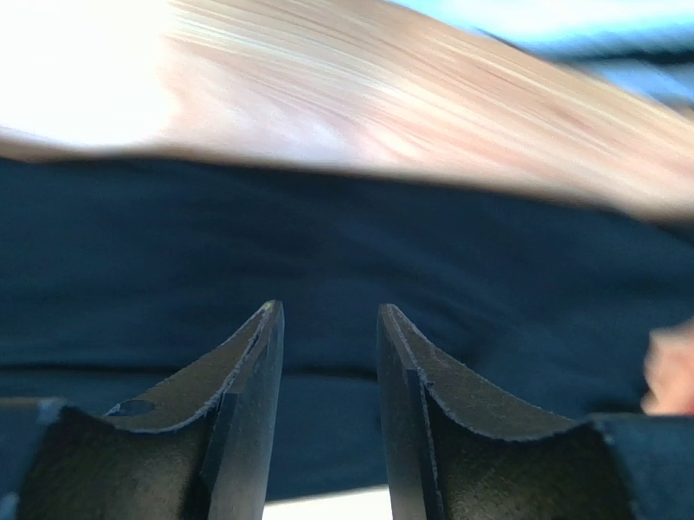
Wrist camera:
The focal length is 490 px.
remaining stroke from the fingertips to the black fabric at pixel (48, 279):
0.067 meters.
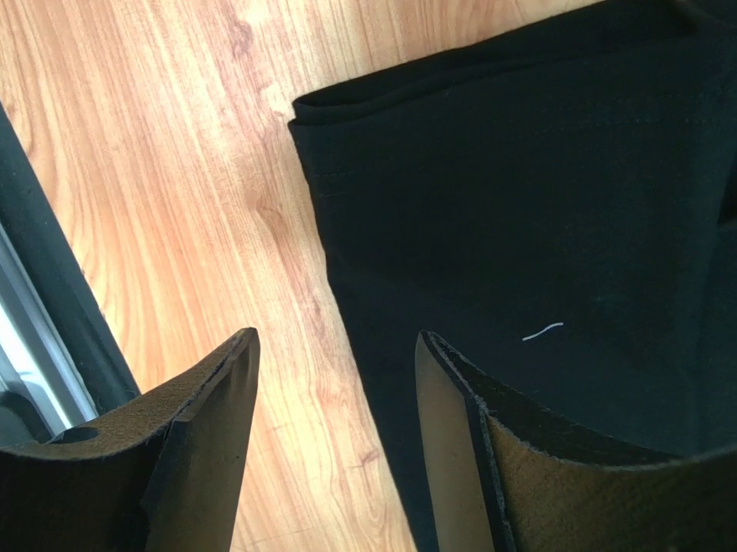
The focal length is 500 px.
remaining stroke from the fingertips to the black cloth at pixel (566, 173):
0.057 meters.
